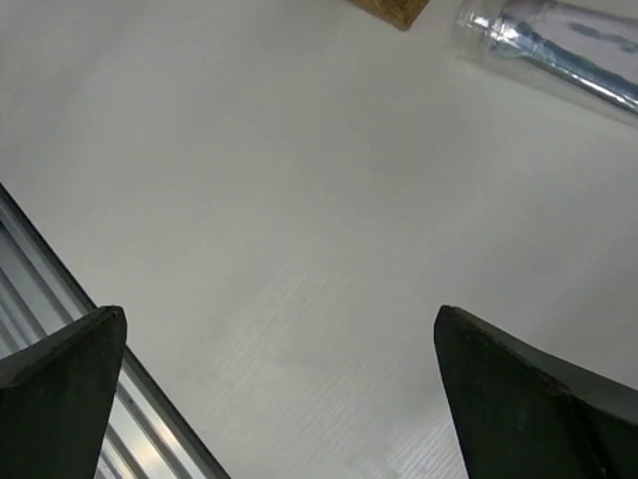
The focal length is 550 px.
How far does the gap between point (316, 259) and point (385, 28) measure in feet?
0.629

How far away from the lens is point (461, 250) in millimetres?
380

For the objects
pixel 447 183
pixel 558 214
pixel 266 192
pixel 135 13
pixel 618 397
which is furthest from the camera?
pixel 135 13

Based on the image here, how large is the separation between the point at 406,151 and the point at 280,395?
0.658 feet

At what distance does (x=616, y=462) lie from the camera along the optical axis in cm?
7.1

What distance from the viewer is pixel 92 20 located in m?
0.564

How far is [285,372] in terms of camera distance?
402 mm

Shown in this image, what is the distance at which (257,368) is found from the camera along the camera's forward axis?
0.411 m

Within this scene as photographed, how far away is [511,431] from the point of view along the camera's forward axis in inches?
4.04

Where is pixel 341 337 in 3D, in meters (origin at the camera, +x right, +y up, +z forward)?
(0.016, -0.070, 0.394)

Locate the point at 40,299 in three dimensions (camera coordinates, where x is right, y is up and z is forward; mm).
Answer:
(-262, -56, 500)

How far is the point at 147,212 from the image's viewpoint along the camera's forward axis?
1.576 ft

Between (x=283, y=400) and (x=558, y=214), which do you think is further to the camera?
(x=283, y=400)

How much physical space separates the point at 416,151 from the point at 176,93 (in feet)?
0.760

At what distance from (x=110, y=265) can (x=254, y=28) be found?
246 millimetres

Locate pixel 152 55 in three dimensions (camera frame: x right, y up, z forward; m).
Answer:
(-0.160, 0.177, 0.522)

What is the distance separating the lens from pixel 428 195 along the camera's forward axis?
39.8 cm

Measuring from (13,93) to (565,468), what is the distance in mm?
649

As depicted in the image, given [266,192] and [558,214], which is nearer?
[558,214]

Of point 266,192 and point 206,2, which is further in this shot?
point 206,2

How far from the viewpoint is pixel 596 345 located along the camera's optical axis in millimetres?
340

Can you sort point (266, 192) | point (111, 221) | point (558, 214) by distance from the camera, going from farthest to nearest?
point (111, 221) → point (266, 192) → point (558, 214)

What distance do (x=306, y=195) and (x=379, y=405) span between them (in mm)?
165
